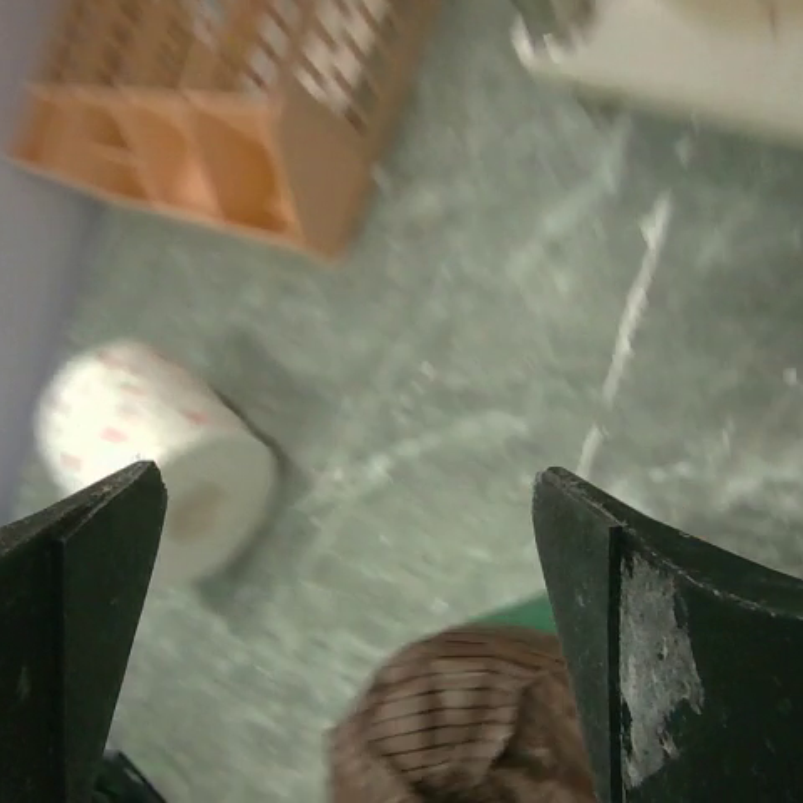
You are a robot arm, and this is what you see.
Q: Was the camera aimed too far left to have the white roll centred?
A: no
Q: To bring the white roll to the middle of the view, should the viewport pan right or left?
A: left
